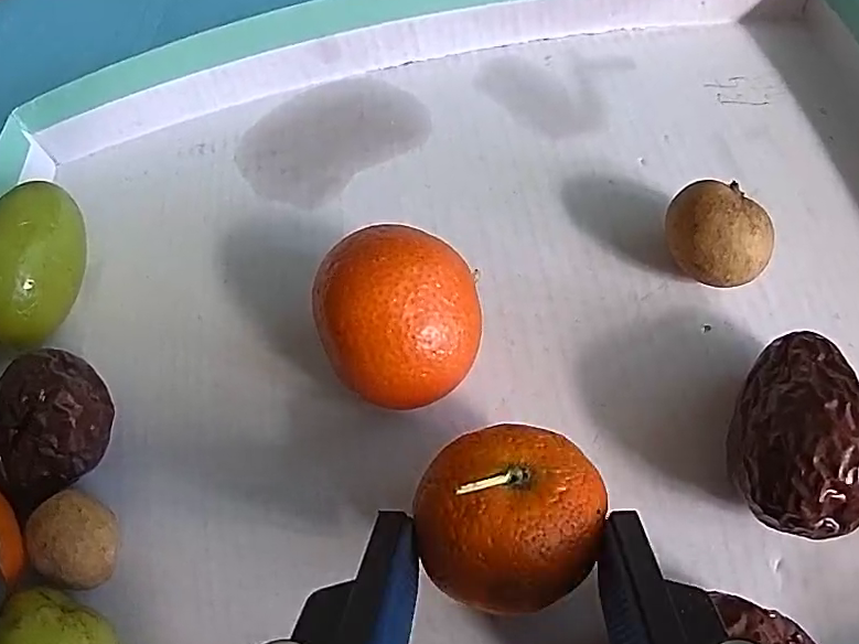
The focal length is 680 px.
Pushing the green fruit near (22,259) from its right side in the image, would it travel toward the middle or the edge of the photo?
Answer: The edge
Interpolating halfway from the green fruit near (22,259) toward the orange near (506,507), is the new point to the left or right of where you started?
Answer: Right
